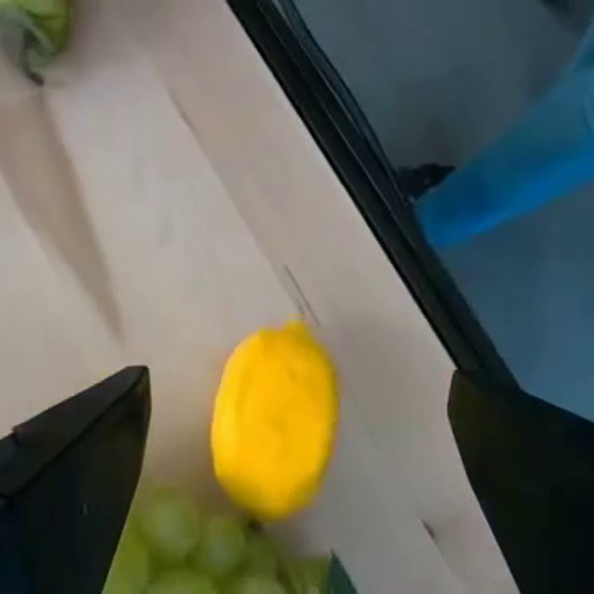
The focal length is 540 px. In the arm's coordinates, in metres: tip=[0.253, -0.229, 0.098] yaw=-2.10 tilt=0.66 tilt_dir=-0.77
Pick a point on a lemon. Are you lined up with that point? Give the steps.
Lemon: at (276, 419)
Spot straight below the gripper: (255, 420)
Offset right in the image ≈ 0.007 m
Offset up in the image ≈ 0.000 m
Image right, in the arm's axes = (cos(yaw), sin(yaw)) = (cos(-2.10), sin(-2.10)) = (-0.505, -0.863)
Image up, in the arm's axes = (-sin(yaw), cos(yaw)) = (0.863, -0.505)
Move = offset right × image right + offset up × image up = 0.007 × (-0.505, -0.863) + 0.000 × (0.863, -0.505) = (-0.004, -0.006) m
New position = tip + move = (0.253, -0.229) + (-0.004, -0.006) = (0.249, -0.235) m
Length of the move = √((-0.004)² + (-0.006)²) = 0.007 m
Lined up (within 0.02 m)? 0.007 < 0.02, so yes
